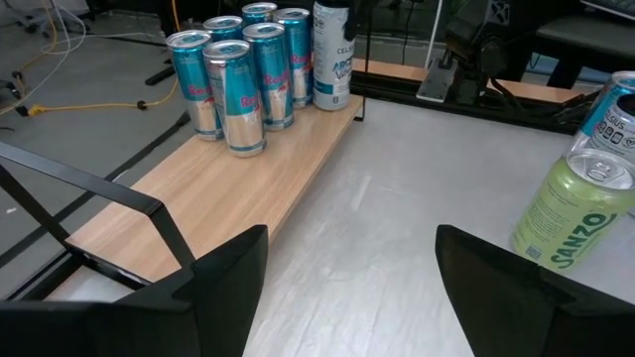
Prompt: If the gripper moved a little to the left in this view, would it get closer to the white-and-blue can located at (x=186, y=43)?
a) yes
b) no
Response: a

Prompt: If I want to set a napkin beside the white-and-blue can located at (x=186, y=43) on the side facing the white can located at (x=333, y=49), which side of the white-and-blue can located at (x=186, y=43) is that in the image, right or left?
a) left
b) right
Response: b

